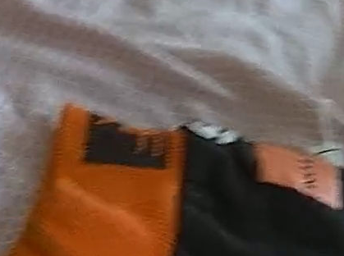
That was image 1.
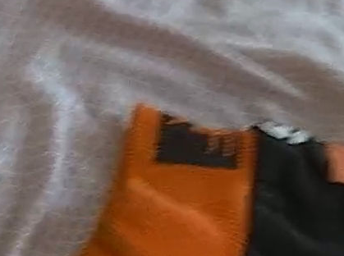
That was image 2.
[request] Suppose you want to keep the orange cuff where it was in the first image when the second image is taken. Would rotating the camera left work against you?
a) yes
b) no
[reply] a
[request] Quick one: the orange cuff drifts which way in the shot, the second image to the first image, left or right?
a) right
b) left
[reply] b
